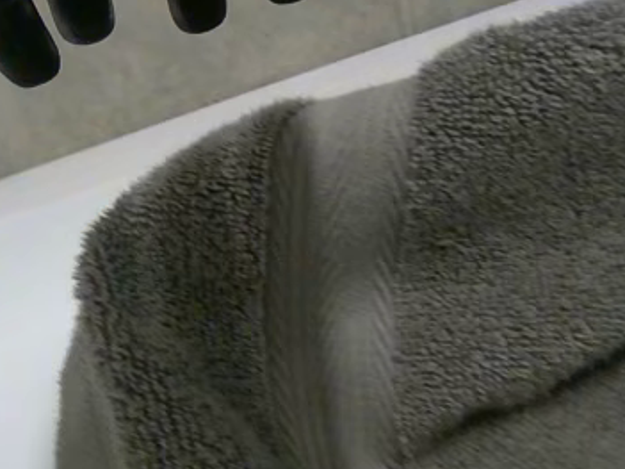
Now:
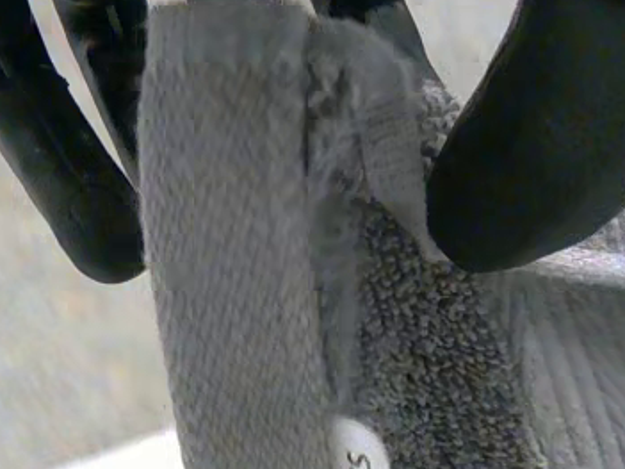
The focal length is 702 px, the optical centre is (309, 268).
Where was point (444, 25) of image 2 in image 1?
out of view
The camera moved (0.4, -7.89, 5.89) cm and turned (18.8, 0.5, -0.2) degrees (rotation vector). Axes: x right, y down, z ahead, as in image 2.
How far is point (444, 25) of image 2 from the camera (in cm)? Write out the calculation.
Match in image 1: out of view, so can't triangulate
Depth ≈ 74.1 cm
